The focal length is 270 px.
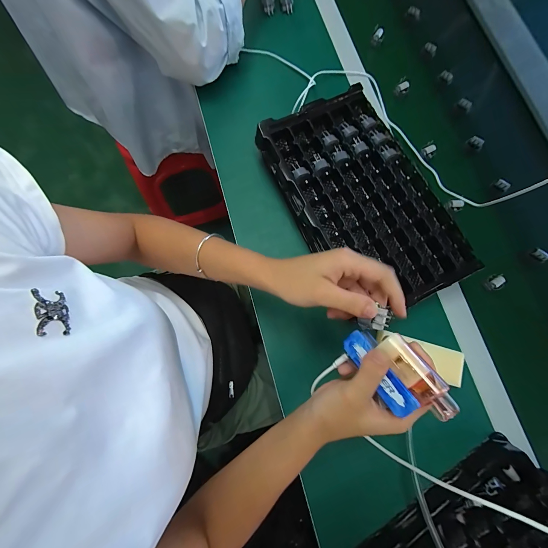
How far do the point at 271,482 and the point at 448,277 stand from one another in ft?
1.158

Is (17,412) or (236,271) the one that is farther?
(236,271)

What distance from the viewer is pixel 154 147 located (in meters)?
0.667

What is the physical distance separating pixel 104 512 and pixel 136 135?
0.702m

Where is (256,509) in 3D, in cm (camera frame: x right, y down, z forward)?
(-1.9, 26.5, 30.1)

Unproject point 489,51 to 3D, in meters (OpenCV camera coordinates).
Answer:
(0.865, -0.892, 1.073)

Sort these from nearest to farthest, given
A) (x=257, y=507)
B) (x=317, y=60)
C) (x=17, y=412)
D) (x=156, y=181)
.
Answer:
(x=17, y=412)
(x=257, y=507)
(x=317, y=60)
(x=156, y=181)

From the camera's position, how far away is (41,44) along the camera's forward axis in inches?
23.29

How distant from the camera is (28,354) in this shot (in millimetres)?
162

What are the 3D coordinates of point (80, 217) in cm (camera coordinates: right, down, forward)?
(-21.3, -6.2, 29.5)

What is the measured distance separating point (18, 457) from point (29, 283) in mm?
102

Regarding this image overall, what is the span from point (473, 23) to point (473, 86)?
258 mm

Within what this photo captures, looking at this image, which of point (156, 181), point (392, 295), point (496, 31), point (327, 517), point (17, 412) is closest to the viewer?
point (17, 412)

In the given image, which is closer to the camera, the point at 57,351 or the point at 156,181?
the point at 57,351

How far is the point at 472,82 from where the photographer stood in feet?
3.559

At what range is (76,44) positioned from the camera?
1.551 feet

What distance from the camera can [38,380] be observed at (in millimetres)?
161

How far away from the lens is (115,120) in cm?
60.1

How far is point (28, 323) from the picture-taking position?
17.0 centimetres

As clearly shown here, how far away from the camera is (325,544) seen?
14.14 inches

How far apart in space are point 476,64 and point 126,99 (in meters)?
1.321

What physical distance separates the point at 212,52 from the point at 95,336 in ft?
1.561
